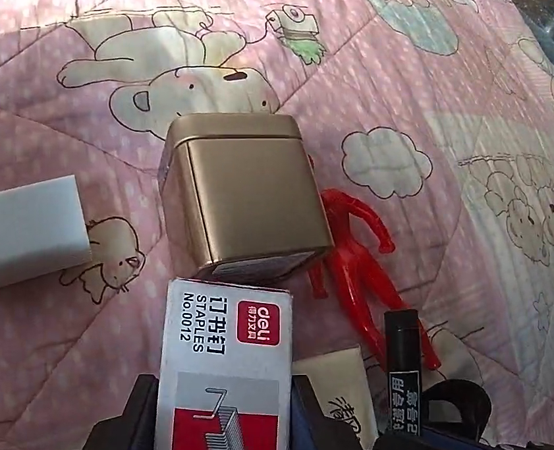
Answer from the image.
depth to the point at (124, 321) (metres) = 0.135
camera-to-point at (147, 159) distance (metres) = 0.163
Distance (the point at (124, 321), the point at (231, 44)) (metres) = 0.158
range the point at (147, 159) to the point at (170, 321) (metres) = 0.083
